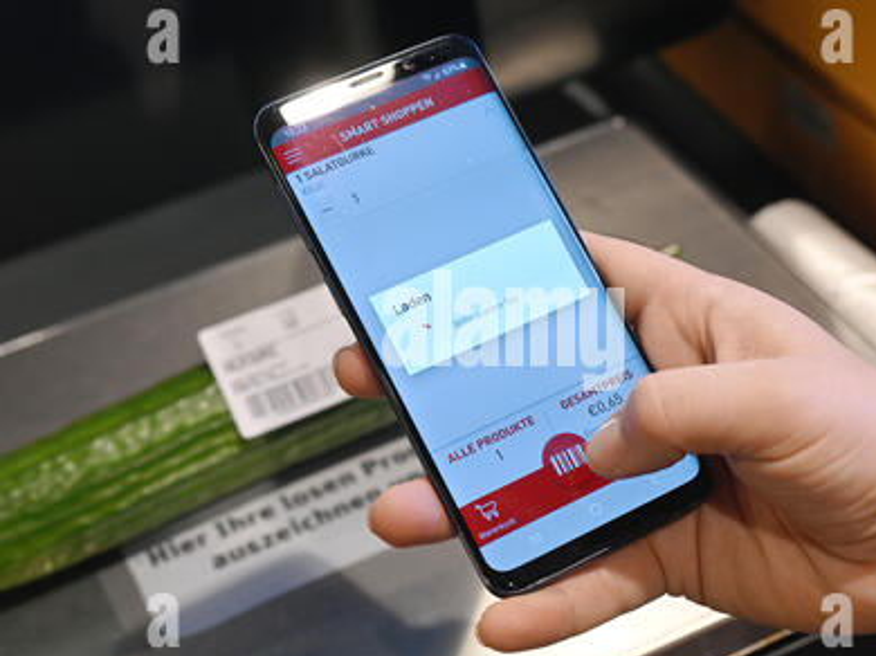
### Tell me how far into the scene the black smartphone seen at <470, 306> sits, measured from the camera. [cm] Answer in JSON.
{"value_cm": 46.8}

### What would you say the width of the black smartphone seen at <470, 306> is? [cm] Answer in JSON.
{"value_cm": 6.2}

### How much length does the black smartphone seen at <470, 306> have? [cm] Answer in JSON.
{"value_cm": 14.0}

